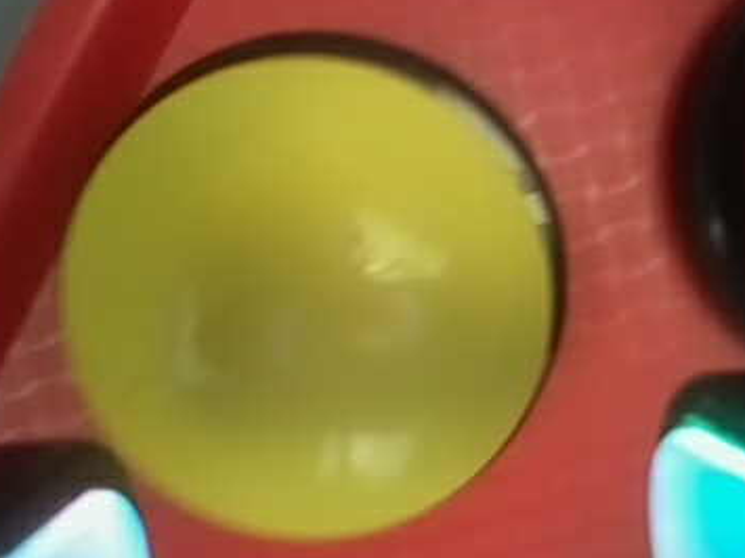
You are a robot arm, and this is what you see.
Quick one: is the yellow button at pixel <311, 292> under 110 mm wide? yes
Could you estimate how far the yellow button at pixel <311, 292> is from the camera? Around 9.9 cm.
